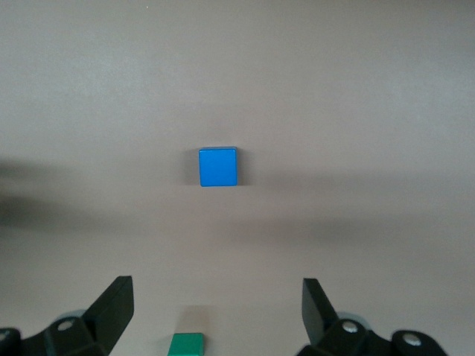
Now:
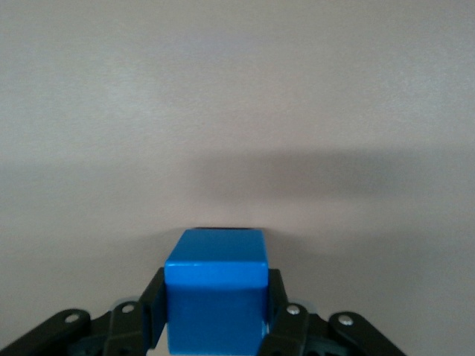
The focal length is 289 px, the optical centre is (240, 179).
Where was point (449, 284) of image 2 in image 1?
[311, 177]
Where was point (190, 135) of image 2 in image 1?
[203, 103]
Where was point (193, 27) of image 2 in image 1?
[207, 59]
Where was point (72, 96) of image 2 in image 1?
[153, 83]
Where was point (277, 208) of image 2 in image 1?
[238, 138]
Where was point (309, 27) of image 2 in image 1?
[255, 63]
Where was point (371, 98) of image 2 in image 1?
[279, 94]
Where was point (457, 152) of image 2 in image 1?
[314, 119]
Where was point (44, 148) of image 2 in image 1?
[138, 105]
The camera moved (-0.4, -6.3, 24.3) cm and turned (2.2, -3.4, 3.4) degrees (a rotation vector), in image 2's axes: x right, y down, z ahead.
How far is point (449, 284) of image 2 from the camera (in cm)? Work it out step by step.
Match in image 1: (311, 177)
Lens distortion: small
Without the rotation = (311, 177) rotated by (-2.2, 3.4, -3.4) degrees = (330, 183)
Parallax in x = 330 - 449 = -119 px
Pixels from centre = 330 - 240 = 90 px
Depth = (focal length × move right - pixels from centre × move ahead) / parallax = (289 × (-0.4) - 90 × 24.3) / (-119) = (-115.6 - 2187) / (-119) = -2302.6 / (-119) = 19.3 cm
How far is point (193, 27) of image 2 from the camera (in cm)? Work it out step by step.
Match in image 1: (207, 59)
Lens distortion: small
Without the rotation = (207, 59) rotated by (-2.2, 3.4, -3.4) degrees = (218, 74)
Parallax in y = 74 - 27 = 47 px
Pixels from centre = 74 - 179 = -105 px
Depth = (focal length × move down - pixels from centre × move ahead) / parallax = (289 × (-6.3) - (-105) × 24.3) / 47 = (-1820.7 - (-2551.5)) / 47 = 730.8 / 47 = 15.5 cm
